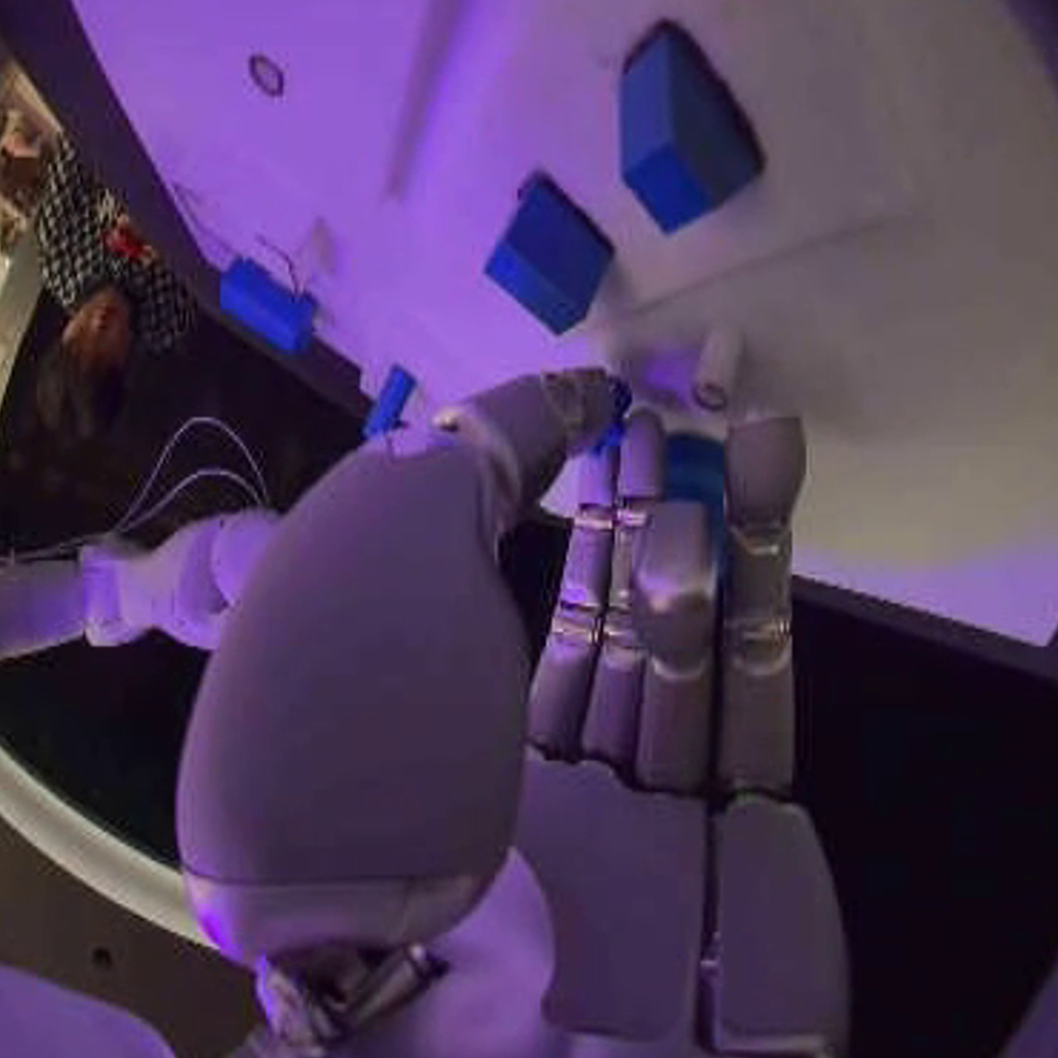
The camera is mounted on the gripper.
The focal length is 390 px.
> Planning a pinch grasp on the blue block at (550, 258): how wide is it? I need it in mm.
about 21mm
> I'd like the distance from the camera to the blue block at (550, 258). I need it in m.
about 0.071m
